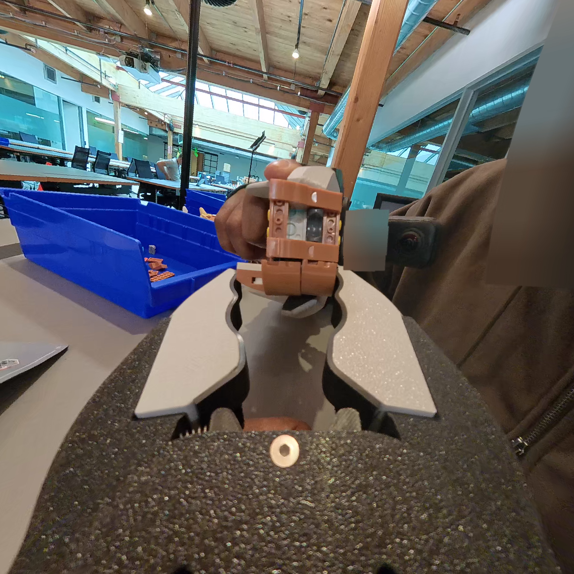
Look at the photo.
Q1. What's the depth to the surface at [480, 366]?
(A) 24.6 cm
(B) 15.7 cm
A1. A

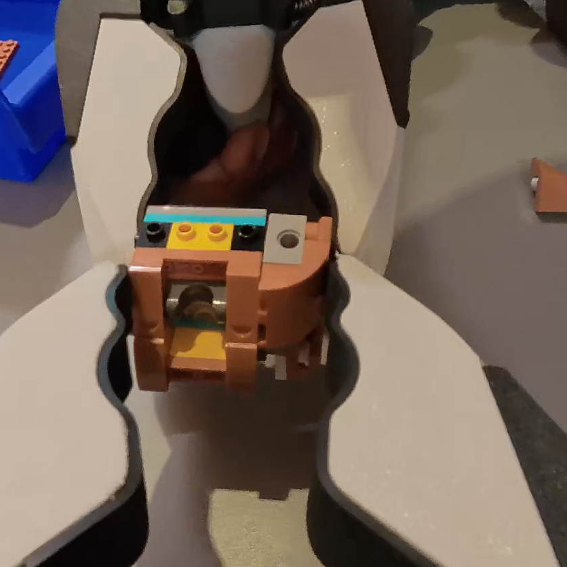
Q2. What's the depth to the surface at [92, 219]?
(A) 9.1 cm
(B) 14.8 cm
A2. B

